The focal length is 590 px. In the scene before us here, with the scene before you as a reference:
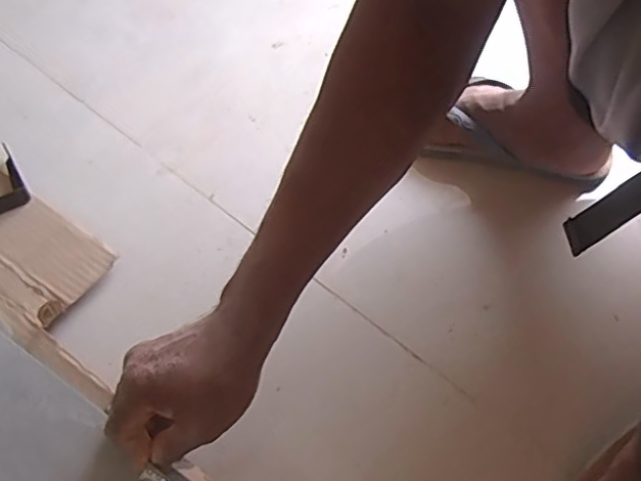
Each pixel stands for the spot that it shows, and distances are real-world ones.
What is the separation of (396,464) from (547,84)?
1.178 ft

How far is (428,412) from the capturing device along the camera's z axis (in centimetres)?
48.3

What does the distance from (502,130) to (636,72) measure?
0.208 metres

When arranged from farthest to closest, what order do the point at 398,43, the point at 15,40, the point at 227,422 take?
the point at 15,40 > the point at 227,422 > the point at 398,43

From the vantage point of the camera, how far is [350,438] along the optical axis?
0.470 metres

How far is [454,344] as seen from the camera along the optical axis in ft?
1.696

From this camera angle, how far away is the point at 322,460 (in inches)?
18.07

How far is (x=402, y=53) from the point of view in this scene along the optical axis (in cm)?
33.3

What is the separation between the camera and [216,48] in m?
0.717

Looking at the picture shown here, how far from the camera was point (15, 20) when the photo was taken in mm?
710

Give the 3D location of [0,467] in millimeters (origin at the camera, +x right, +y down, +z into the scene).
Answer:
(-224, 158, 401)

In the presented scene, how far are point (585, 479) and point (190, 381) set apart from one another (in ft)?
1.006

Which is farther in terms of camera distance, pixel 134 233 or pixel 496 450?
pixel 134 233

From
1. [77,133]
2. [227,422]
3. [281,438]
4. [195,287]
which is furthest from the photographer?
[77,133]

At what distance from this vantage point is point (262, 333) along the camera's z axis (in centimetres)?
37.7

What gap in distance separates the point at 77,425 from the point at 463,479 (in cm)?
29.6

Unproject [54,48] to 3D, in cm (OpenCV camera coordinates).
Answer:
(-32.2, -23.2, 69.8)

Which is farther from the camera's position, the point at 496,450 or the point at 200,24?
the point at 200,24

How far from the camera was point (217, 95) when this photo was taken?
2.196 ft

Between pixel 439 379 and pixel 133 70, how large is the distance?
490mm

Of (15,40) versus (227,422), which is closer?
(227,422)

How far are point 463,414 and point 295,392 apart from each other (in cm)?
13.8

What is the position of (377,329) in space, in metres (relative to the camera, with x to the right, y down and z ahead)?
(0.051, 0.079, 0.524)
